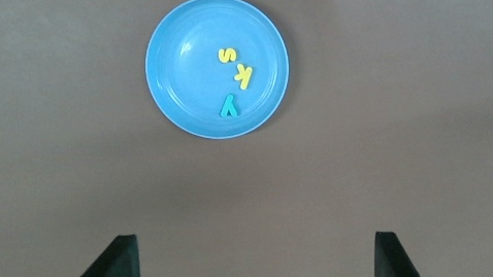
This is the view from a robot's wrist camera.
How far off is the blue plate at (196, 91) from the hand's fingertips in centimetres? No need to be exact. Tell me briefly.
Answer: Close to 43 centimetres.
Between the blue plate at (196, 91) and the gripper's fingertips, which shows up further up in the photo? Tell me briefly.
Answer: The blue plate at (196, 91) is further up in the photo.
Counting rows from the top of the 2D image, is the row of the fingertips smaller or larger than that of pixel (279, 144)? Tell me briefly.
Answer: The row number is larger for the fingertips.
